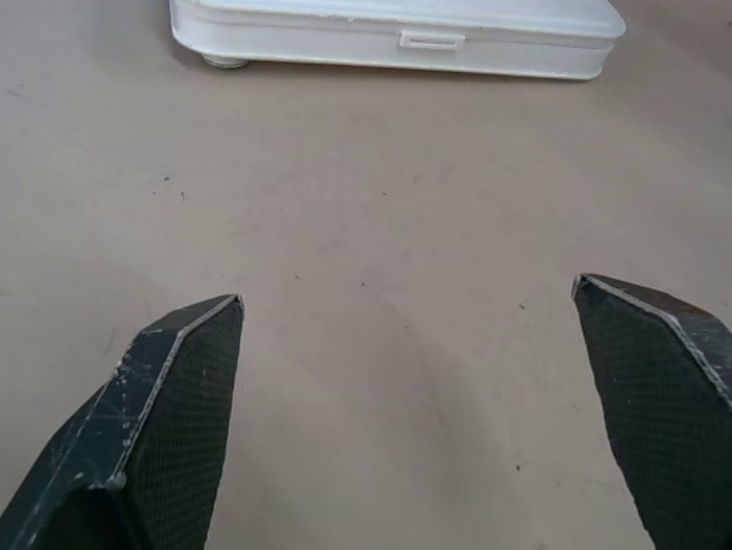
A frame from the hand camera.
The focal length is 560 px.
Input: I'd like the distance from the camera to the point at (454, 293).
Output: The camera is 17.4cm from the point at (454, 293).
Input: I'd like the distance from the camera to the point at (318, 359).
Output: The camera is 14.9cm from the point at (318, 359).
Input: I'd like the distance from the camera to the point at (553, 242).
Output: The camera is 19.9cm from the point at (553, 242).
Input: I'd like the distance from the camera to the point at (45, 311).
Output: The camera is 14.3cm from the point at (45, 311).
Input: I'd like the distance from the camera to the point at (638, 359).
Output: The camera is 7.9cm from the point at (638, 359).
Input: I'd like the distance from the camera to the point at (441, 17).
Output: The camera is 23.1cm from the point at (441, 17).
